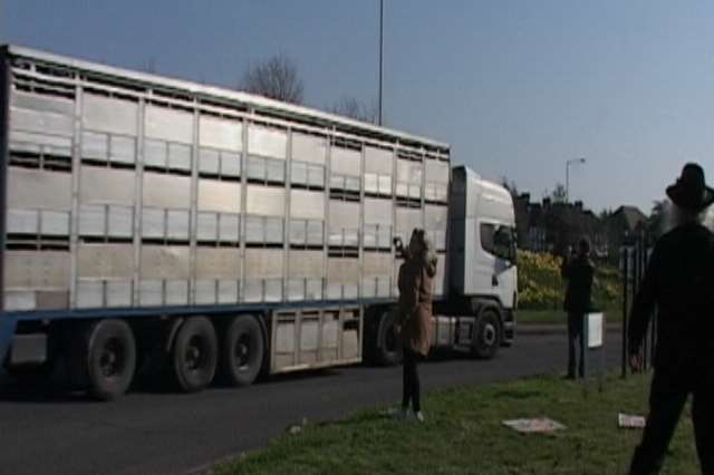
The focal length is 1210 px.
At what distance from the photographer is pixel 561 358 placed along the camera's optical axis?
982 inches

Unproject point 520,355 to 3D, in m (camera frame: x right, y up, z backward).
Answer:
(3.51, -2.53, -25.97)

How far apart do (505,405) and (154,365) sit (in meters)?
5.29

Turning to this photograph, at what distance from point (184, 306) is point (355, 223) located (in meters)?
4.66

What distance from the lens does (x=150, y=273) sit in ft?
51.8

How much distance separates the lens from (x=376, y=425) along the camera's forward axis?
12.3 meters

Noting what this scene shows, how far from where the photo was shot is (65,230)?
14406 millimetres

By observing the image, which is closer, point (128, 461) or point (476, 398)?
point (128, 461)

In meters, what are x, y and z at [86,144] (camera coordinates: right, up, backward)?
(-3.29, 1.13, -14.73)

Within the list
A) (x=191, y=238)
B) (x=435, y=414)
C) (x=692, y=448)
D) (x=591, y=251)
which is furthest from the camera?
(x=591, y=251)

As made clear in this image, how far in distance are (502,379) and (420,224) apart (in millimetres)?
4054

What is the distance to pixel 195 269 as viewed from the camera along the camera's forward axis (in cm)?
1658

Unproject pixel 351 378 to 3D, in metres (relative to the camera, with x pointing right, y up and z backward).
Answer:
(-0.08, -2.30, -19.67)

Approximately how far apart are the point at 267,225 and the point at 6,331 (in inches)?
200

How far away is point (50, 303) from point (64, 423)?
160 centimetres

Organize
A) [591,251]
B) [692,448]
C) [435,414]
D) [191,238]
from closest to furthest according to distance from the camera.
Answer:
1. [692,448]
2. [435,414]
3. [191,238]
4. [591,251]

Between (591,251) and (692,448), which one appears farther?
(591,251)

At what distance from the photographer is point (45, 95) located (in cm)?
1426

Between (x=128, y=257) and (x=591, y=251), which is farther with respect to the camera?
(x=591, y=251)

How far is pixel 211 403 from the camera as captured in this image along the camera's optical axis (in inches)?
623

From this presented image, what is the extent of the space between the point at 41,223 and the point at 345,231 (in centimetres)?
689

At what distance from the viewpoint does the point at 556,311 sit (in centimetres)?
4269

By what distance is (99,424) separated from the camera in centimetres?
1345
